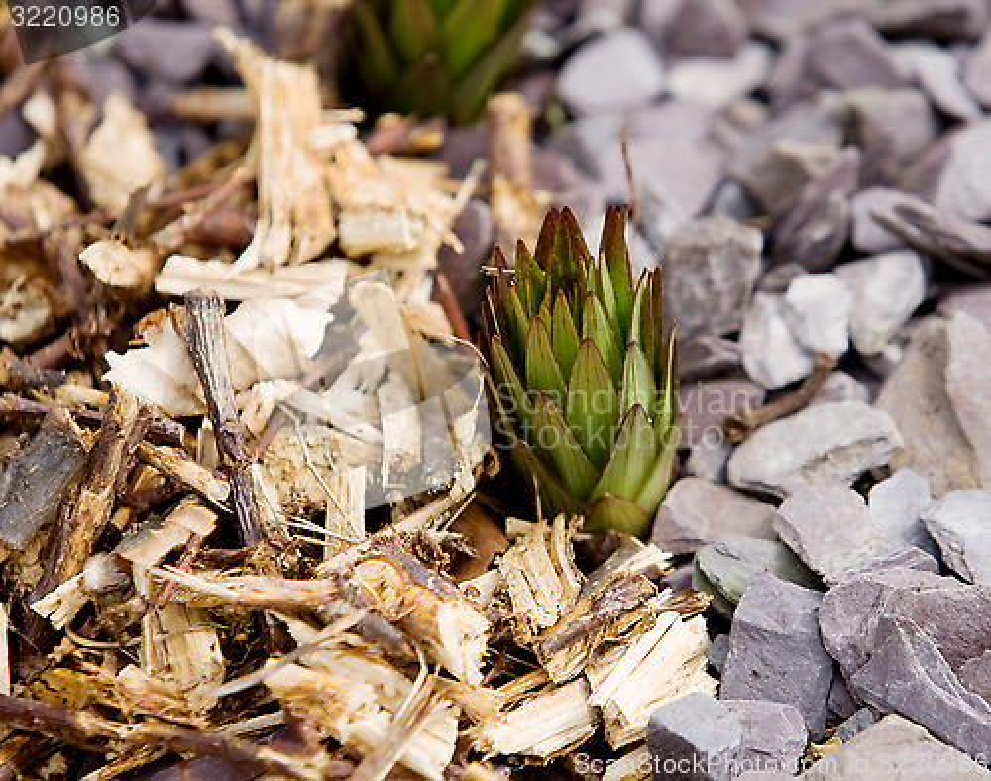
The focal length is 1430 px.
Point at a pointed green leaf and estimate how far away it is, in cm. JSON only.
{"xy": [619, 264], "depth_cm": 27.4}
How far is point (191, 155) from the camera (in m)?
0.37
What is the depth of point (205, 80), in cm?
38.6
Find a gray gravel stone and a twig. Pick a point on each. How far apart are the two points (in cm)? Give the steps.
Gray gravel stone: at (815, 448), depth ≈ 29.2 cm
Twig: at (220, 403), depth ≈ 27.1 cm
Offset in the image plane ≈ 11.8 cm
Depth offset = 29.2 - 27.1 = 2.1 cm
Straight-line distance = √(offset in the image plane² + depth offset²) = √(11.8² + 2.1²) = 12.0 cm
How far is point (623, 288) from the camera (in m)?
0.28
